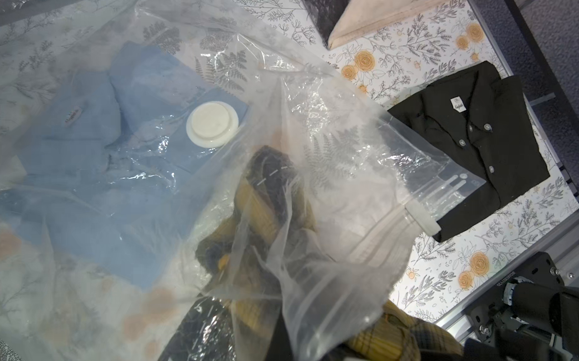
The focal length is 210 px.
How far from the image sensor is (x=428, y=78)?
1.320 ft

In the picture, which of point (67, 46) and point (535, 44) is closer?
point (67, 46)

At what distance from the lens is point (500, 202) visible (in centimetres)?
36.3

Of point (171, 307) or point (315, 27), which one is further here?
point (315, 27)

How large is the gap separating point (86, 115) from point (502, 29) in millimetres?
824

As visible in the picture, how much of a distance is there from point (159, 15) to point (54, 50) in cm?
16.0

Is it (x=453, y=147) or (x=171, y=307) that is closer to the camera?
(x=171, y=307)

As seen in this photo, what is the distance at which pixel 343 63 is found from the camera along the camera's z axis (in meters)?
0.381

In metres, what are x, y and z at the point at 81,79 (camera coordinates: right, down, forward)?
(-0.313, -0.142, 0.320)

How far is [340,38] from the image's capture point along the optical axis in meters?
0.368

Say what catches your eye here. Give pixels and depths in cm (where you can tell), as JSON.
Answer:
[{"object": "vacuum bag", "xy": [331, 150]}, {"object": "black shirt", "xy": [476, 140], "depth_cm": 38.2}, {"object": "white valve cap", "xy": [212, 124]}, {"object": "blue shirt", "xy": [88, 156], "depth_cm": 30.3}]

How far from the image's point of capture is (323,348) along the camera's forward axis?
0.208 feet

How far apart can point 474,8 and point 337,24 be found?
349mm

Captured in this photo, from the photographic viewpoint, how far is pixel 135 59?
32.9 centimetres

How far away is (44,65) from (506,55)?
88.5 centimetres

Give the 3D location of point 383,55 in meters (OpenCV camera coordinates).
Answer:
(0.180, -0.222, 0.394)

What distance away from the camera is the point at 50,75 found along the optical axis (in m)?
0.319

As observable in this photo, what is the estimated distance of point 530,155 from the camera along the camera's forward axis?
0.390 m
